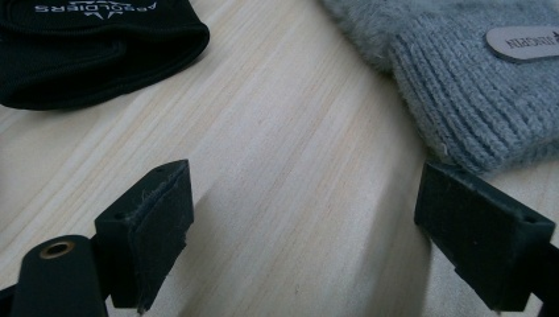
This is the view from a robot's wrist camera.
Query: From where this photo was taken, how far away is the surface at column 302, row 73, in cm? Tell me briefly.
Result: The surface at column 302, row 73 has a depth from the camera of 13.6 cm.
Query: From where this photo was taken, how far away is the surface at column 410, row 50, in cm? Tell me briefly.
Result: The surface at column 410, row 50 has a depth from the camera of 11.8 cm.
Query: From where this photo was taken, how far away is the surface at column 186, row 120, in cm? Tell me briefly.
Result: The surface at column 186, row 120 has a depth from the camera of 12.2 cm.
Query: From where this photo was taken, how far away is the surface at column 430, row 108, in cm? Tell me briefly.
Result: The surface at column 430, row 108 has a depth from the camera of 11.0 cm.
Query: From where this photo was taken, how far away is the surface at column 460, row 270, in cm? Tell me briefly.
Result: The surface at column 460, row 270 has a depth from the camera of 7.4 cm.
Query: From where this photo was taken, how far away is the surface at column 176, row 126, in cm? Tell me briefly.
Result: The surface at column 176, row 126 has a depth from the camera of 12.1 cm.
